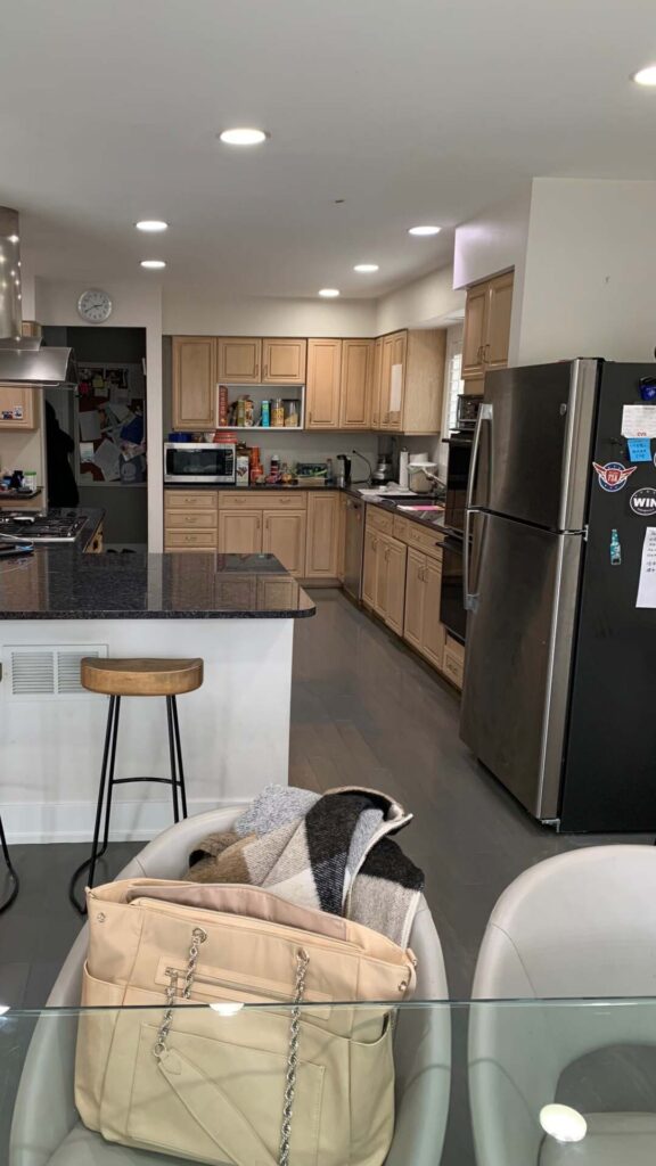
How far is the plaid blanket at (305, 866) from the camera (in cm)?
131.5
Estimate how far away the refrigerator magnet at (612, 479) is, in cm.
301.8
